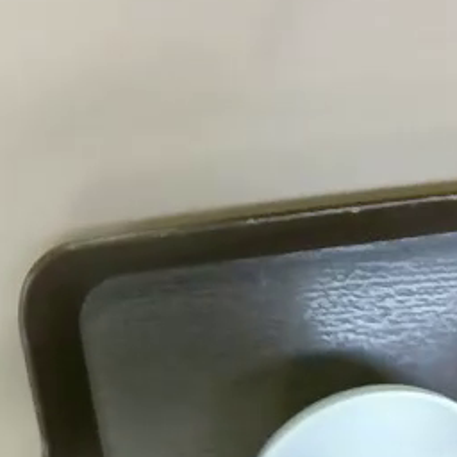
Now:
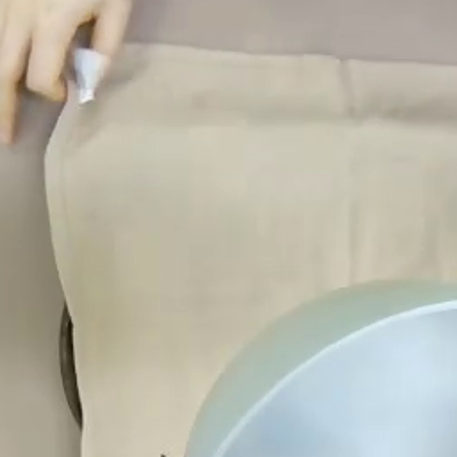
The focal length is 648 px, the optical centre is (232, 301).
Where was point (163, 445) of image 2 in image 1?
out of view
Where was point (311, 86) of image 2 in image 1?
[377, 127]
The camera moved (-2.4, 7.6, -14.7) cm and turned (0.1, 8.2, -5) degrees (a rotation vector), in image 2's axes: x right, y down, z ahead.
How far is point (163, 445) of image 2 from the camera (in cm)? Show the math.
In image 1: out of view, so can't triangulate
Depth ~ 44.6 cm
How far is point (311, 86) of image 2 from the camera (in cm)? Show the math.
In image 1: (377, 127)
Lens distortion: too large to triangulate
Depth ~ 42.7 cm
